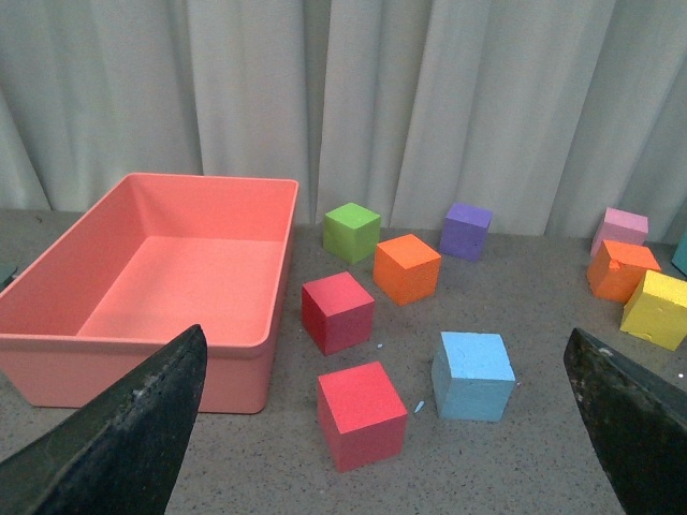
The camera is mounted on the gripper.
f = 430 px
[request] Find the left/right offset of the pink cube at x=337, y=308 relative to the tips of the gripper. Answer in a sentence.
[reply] The left-right offset of the pink cube at x=337, y=308 with respect to the end effector is 15 mm left.
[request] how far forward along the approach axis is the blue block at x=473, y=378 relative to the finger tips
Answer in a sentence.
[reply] The forward offset of the blue block at x=473, y=378 from the gripper's fingertips along the gripper's pointing direction is 202 mm.
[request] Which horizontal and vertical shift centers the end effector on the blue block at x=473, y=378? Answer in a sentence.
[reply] The horizontal and vertical correction to target the blue block at x=473, y=378 is 108 mm right and 214 mm down.
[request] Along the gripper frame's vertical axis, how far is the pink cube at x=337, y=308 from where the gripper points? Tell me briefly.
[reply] It's 203 mm down.
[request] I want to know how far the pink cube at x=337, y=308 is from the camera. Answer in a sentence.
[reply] The camera is separated from the pink cube at x=337, y=308 by 458 mm.
